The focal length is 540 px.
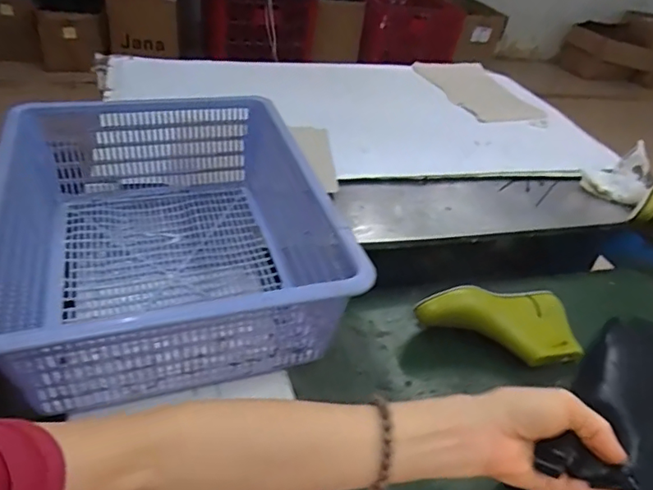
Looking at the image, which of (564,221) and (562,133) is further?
(562,133)

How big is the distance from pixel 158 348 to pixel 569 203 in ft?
2.98

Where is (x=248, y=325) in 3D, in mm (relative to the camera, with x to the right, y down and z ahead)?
(-76, 79, 528)

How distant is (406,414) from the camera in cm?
38.0

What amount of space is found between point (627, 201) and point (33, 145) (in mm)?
1080

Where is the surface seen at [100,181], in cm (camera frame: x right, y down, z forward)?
(-35.9, -10.1, 85.7)

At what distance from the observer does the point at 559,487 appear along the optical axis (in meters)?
0.39

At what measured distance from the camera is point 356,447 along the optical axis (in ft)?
1.18

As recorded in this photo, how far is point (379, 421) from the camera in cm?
37.3

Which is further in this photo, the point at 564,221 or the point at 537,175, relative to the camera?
the point at 537,175

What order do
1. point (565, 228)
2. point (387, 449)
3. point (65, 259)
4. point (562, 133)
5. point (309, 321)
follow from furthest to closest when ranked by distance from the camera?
point (562, 133), point (565, 228), point (65, 259), point (309, 321), point (387, 449)

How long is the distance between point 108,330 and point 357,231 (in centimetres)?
52.2

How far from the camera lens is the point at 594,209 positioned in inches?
44.05

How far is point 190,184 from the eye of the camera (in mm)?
894

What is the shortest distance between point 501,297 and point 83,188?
661 mm

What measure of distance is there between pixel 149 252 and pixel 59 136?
218mm

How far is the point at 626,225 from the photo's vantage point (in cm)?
103.9

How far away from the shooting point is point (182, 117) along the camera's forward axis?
83.8 centimetres

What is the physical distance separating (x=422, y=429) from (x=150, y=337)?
261mm

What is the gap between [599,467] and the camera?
39.5 cm

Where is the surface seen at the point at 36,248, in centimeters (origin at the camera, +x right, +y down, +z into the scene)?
(-40.0, 0.5, 74.5)

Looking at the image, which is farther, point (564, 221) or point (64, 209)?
point (564, 221)

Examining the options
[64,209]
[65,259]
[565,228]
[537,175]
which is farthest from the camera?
[537,175]
